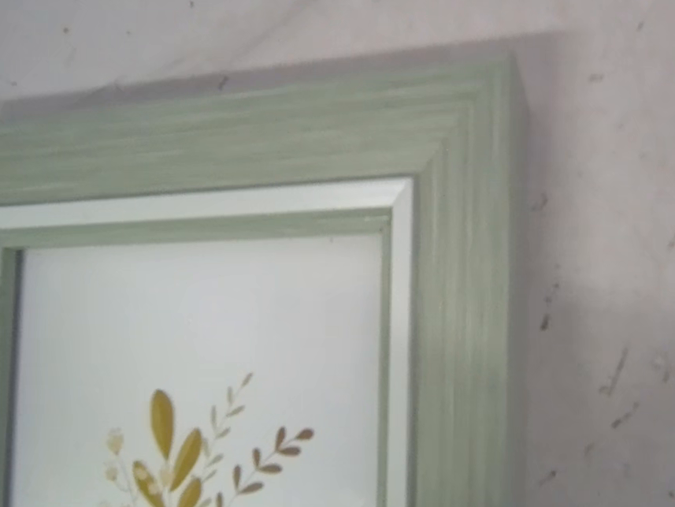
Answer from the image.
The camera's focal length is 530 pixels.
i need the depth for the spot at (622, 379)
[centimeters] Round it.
9cm

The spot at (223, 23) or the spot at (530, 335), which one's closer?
the spot at (530, 335)

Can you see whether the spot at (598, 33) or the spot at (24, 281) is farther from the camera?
the spot at (24, 281)

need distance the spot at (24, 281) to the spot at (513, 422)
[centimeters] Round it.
12cm

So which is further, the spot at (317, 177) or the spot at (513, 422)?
the spot at (317, 177)

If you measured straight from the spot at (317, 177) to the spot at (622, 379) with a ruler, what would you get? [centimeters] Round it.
7cm

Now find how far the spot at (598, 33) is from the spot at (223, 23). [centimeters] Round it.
8cm

